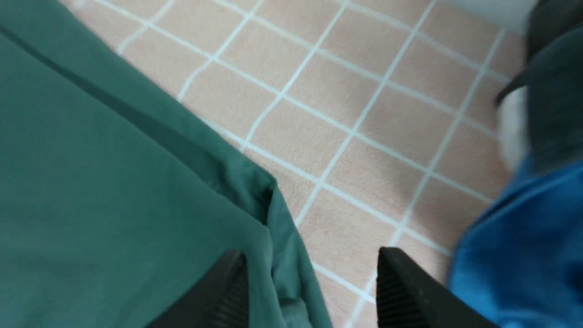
sensor-to-pixel column 365, row 271 distance - 202 millimetres
lens-to-pixel column 122, row 183 distance - 211 millimetres
distance camera to pixel column 299, row 210 - 211 millimetres
farther one between pixel column 120, row 279 and pixel column 369, row 69 - pixel column 369, row 69
measured depth of pixel column 11, row 243 - 192 millimetres
pixel column 302, row 121 distance from viewpoint - 229 millimetres
